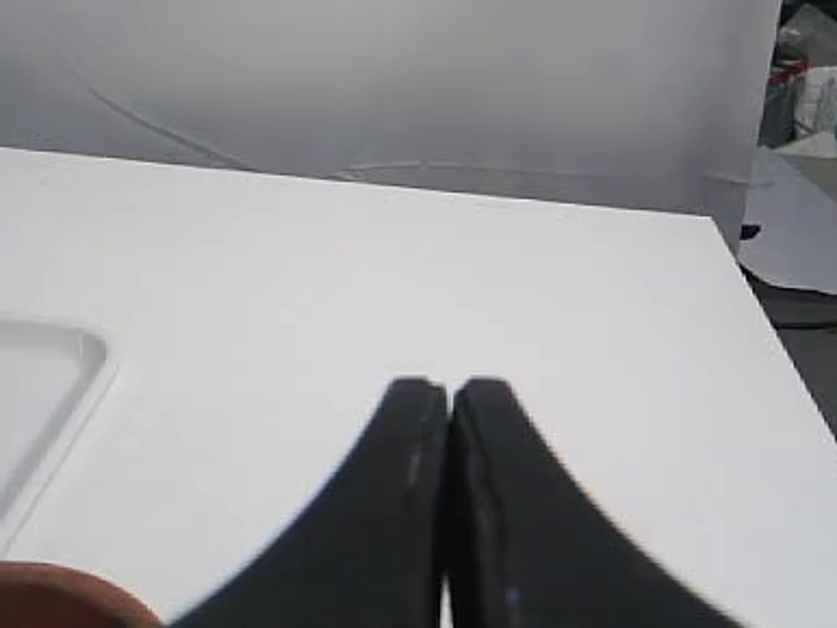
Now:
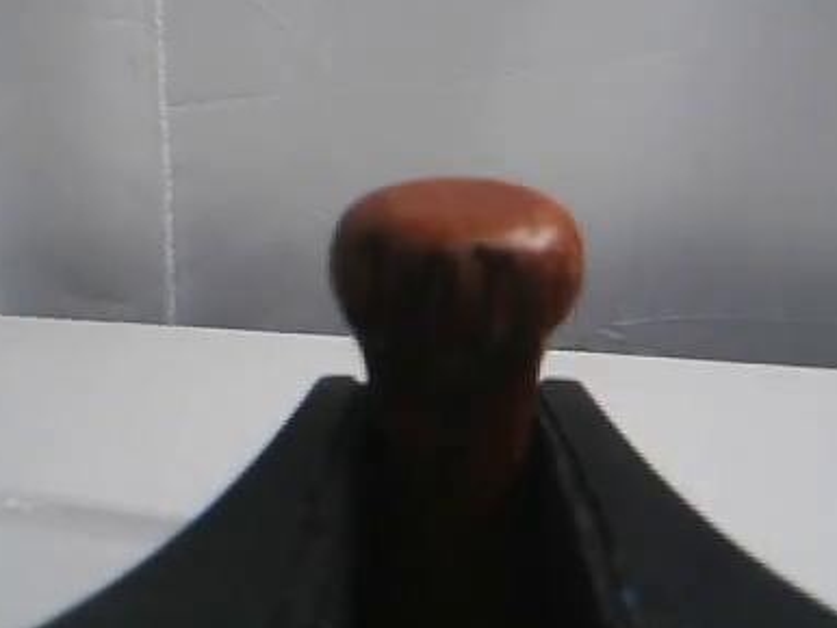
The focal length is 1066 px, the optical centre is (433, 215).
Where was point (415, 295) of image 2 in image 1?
moved
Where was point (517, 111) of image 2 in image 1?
out of view
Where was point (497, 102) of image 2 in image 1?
out of view
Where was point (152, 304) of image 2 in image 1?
out of view
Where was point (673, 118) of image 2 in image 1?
out of view
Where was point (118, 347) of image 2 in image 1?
out of view
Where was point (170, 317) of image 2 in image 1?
out of view
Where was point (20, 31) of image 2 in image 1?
out of view
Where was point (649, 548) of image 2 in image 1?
on the gripper
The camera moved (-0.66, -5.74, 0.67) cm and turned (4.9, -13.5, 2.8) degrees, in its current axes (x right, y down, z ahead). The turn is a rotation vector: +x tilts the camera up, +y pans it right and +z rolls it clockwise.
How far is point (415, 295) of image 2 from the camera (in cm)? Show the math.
Match in image 1: it moved, so can't triangulate
Depth ≈ 9.7 cm
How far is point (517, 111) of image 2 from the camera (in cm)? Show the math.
Match in image 1: out of view, so can't triangulate
Depth ≈ 80.2 cm
